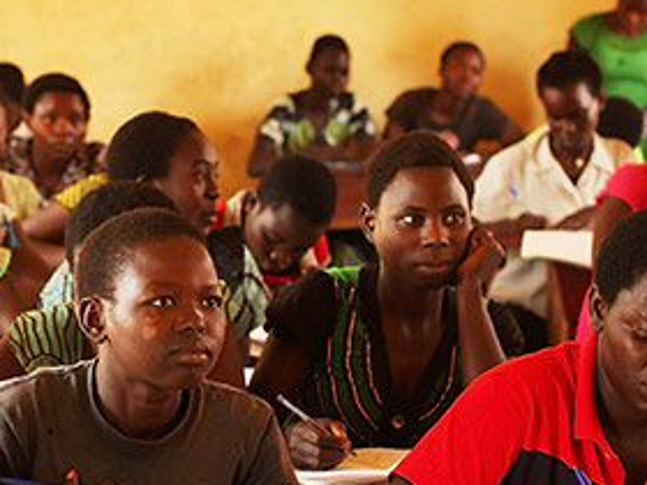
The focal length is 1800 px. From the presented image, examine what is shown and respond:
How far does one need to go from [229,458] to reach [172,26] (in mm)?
7475

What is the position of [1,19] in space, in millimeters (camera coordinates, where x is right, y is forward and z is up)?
(-1702, 9499, 1179)

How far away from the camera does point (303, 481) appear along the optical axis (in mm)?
2968

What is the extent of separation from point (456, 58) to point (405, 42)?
1.77 ft

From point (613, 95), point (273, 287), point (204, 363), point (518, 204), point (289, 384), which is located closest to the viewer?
point (204, 363)

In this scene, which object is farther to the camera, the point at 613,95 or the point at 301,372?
the point at 613,95

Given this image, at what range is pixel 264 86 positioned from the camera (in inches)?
390

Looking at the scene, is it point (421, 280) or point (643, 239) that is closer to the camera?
point (643, 239)

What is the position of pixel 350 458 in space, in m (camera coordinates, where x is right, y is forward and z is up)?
(0.05, 3.13, -0.38)

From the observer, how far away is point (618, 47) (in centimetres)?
985

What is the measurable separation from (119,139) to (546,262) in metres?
1.97

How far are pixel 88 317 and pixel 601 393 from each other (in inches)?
28.4

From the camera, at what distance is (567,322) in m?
5.42

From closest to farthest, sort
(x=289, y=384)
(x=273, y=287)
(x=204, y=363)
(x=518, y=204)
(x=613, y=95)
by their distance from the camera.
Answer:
(x=204, y=363)
(x=289, y=384)
(x=273, y=287)
(x=518, y=204)
(x=613, y=95)

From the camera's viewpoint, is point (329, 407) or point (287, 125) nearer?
point (329, 407)

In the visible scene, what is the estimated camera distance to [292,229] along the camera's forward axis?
13.9ft

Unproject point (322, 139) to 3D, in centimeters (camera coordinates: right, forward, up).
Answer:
(-1, 948, 54)

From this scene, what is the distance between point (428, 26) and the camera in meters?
10.1

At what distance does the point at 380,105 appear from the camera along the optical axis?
33.0ft

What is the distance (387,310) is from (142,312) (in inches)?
43.3

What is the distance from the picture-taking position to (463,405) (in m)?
2.46

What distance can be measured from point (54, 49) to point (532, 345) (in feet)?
15.4

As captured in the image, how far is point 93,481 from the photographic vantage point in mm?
2414
